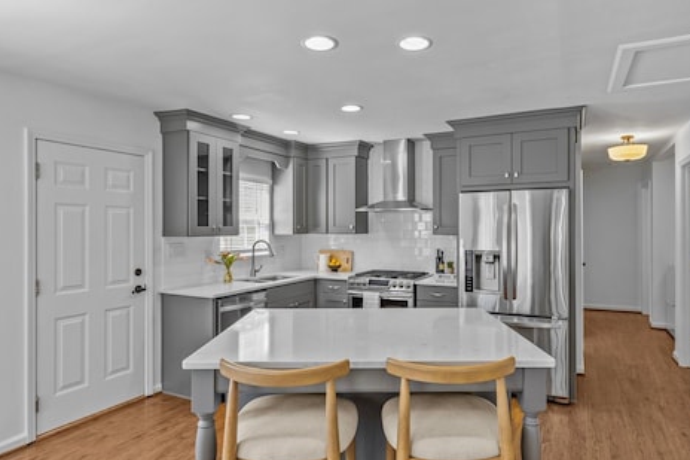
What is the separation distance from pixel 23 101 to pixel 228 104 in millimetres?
1341

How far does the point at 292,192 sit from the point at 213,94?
209 cm

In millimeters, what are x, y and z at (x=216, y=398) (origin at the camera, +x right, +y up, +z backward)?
(-542, -716, -2075)

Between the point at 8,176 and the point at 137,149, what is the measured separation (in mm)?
1005

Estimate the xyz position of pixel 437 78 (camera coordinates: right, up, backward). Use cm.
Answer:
(61, 99, -310)

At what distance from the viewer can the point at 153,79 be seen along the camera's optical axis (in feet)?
10.8

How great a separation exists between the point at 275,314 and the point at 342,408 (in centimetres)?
99

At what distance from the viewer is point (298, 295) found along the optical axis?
5.14m

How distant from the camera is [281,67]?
2.99m

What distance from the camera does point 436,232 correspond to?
485cm

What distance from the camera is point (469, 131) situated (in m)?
4.23

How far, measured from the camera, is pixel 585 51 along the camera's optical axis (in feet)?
8.43

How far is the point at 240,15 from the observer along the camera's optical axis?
7.47 ft

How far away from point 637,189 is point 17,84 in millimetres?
8000

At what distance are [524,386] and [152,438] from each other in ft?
8.50

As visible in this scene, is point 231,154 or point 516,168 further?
point 231,154

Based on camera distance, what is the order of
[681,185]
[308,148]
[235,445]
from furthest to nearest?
[308,148] > [681,185] > [235,445]

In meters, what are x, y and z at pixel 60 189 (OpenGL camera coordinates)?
(-2.00, 0.28, -3.54)

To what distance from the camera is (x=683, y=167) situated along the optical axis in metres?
4.52

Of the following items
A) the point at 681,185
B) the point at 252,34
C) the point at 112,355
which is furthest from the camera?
the point at 681,185

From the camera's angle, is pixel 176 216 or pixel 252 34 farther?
pixel 176 216

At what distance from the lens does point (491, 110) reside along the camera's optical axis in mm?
3907
